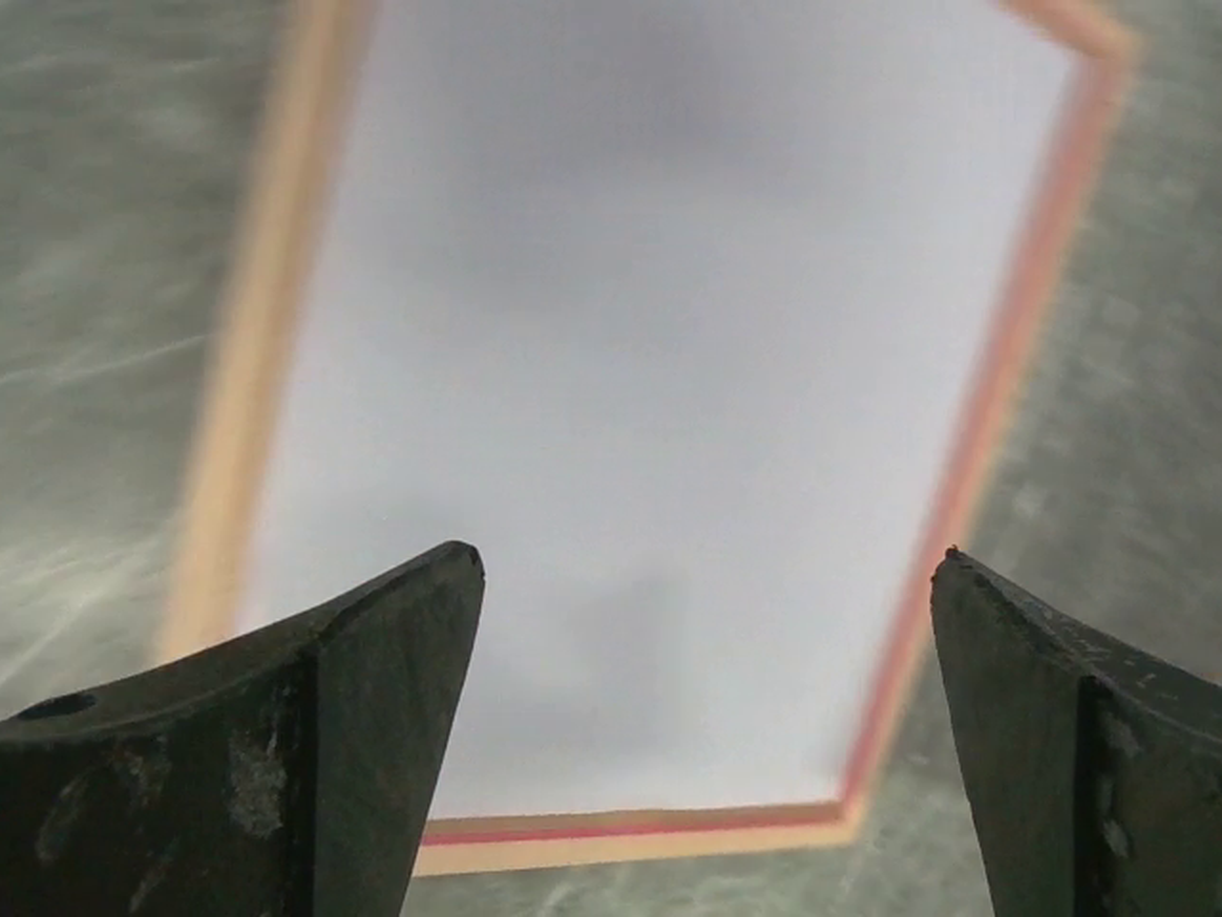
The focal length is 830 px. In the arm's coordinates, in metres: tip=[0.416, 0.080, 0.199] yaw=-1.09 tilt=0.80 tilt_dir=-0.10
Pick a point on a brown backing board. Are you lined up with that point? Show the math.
Brown backing board: at (472, 845)
Going straight down, the gripper lands at: (477, 402)
Offset right in the image ~ -0.016 m
Offset up in the image ~ -0.188 m
Image right, in the arm's axes = (cos(yaw), sin(yaw)) = (cos(-1.09), sin(-1.09)) = (0.462, -0.887)
Image up, in the arm's axes = (-sin(yaw), cos(yaw)) = (0.887, 0.462)
Move = offset right * image right + offset up * image up = -0.016 * (0.462, -0.887) + (-0.188) * (0.887, 0.462) = (-0.174, -0.073) m
Goal = tip + move = (0.416, 0.080) + (-0.174, -0.073) = (0.242, 0.007) m
Length of the move = sqrt((-0.174)**2 + (-0.073)**2) = 0.189 m
Lined up (within 0.02 m)? 0.189 >= 0.02, so no
